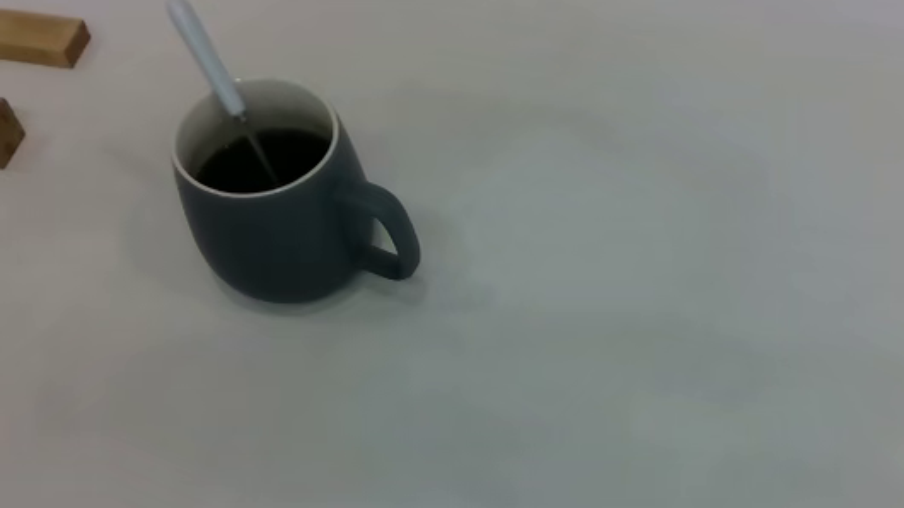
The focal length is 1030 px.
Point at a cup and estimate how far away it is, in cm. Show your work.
Location: (285, 244)
Edges: (194, 240), (358, 163)
Size in pixels = √((358 - 194)² + (240 - 163)²) = 181 px
Physical size ≈ 9.2 cm
Distance from the camera = focal length · physical size / size in pixels = 1030 · 9.2 / 181 = 52.4 cm
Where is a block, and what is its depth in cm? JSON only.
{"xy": [31, 36], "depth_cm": 65.6}
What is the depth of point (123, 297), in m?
0.570
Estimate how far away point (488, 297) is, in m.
0.576
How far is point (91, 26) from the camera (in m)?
0.677
